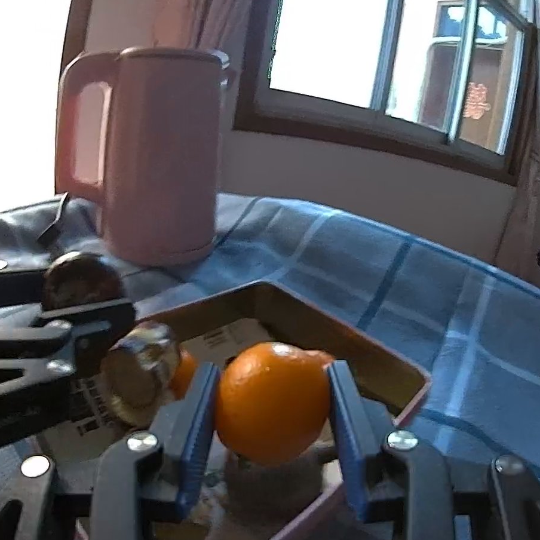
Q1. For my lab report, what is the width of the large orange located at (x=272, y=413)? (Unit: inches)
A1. About 1.3 inches.

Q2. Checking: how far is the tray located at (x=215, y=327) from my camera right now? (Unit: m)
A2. About 0.269 metres.

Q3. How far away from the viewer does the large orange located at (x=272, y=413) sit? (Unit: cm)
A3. About 9.7 centimetres.

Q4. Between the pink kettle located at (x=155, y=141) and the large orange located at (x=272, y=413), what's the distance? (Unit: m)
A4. About 0.313 metres.

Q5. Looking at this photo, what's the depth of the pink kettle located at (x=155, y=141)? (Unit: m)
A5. About 0.331 metres.

